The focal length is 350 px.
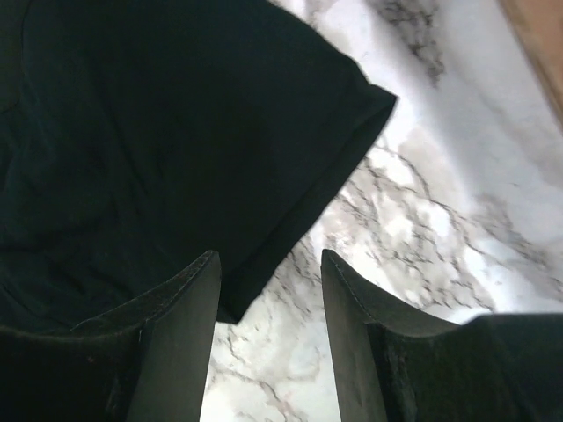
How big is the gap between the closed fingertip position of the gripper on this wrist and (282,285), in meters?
0.076

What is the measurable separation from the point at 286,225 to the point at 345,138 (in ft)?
0.207

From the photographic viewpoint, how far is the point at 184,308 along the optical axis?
0.094 m

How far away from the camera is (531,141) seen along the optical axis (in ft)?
0.707

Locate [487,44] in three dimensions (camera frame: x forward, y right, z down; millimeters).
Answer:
(207, 124, -102)

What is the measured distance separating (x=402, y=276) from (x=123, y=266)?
6.82 inches

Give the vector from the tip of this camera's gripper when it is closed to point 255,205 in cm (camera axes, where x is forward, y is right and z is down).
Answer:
(5.8, -1.1, -2.4)

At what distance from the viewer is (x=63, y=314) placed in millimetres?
208

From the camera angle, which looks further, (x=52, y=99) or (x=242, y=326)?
(x=242, y=326)

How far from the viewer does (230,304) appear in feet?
0.703

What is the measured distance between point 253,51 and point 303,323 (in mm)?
168

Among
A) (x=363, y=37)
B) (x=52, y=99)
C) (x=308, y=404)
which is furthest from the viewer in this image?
(x=308, y=404)

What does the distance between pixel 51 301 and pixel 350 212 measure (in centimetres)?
19.1

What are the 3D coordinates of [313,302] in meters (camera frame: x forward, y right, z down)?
(0.222, 0.019, 0.058)

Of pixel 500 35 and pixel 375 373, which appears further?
pixel 500 35

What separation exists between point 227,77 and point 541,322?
191 millimetres

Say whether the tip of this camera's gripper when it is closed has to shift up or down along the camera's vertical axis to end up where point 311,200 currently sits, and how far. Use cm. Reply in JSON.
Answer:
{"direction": "up", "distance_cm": 2.7}

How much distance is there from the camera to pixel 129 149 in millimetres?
198

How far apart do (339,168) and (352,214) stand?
0.030 meters

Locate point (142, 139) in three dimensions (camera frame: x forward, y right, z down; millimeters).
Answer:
(197, -81, -42)

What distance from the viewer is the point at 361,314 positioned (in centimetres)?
7.9

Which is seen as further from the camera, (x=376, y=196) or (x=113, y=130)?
(x=376, y=196)

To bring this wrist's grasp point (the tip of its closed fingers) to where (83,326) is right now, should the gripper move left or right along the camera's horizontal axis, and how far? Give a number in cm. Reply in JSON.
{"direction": "left", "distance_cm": 3.7}

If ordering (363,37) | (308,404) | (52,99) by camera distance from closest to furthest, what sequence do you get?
(52,99), (363,37), (308,404)

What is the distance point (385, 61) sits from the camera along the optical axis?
0.206 meters

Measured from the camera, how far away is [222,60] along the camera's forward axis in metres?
0.192

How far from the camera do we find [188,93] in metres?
0.194
